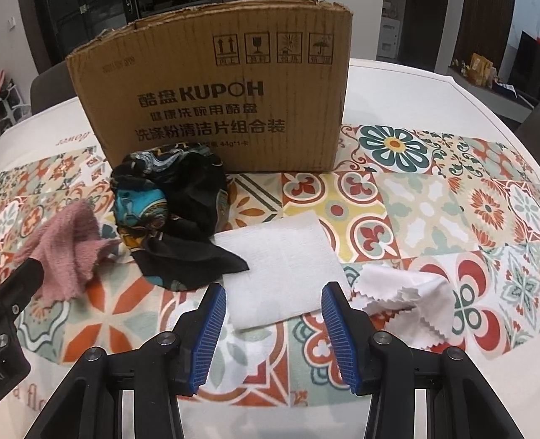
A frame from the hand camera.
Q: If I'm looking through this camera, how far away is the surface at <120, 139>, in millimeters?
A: About 205 millimeters from the camera.
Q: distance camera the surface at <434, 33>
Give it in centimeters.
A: Somewhere near 174.7 centimeters.
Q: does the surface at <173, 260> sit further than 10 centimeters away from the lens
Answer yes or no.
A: yes
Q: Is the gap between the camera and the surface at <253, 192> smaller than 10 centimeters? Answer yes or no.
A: no
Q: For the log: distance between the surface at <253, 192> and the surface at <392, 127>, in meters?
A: Just about 0.211 meters.
